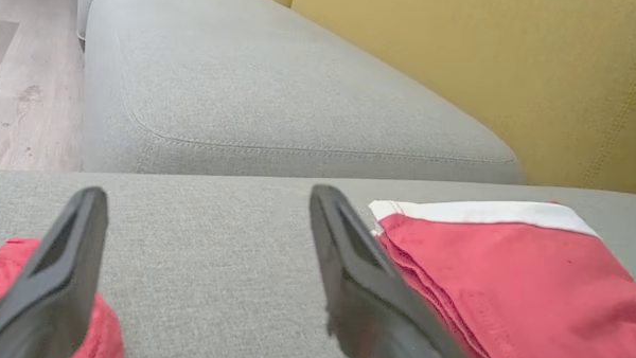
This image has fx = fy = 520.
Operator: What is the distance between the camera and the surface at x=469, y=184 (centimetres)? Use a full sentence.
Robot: Relative to the camera, the surface at x=469, y=184 sits at a depth of 52.1 centimetres.
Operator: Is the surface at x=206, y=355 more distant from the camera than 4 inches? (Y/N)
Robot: Y
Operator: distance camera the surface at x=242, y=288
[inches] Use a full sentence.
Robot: The camera sees the surface at x=242, y=288 at a depth of 10.6 inches.
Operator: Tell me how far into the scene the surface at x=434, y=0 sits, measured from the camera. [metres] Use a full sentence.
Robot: Looking through the camera, the surface at x=434, y=0 is about 1.035 metres away.
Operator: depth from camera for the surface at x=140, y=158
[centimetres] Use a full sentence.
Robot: The surface at x=140, y=158 has a depth from the camera of 54.2 centimetres.
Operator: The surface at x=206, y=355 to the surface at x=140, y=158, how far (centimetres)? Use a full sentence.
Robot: In the real scene, the surface at x=206, y=355 and the surface at x=140, y=158 are separated by 36.5 centimetres, point to point.
